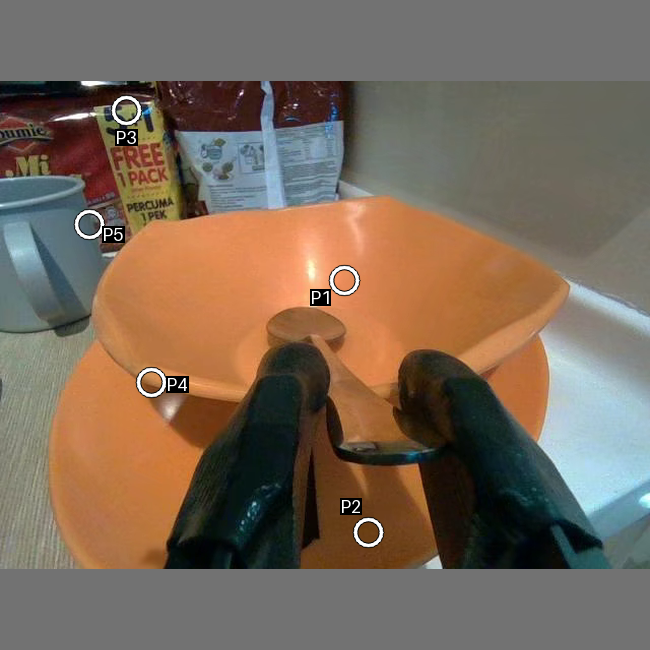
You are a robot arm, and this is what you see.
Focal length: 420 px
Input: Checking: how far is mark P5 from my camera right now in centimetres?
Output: 26.2 cm.
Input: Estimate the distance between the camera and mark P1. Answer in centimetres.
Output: 25.1 cm.
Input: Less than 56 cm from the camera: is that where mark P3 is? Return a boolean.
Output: True
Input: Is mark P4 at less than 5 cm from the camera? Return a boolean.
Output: False
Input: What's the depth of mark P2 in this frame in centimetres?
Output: 13.2 cm.
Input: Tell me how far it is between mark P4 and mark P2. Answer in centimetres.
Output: 8.2 cm.
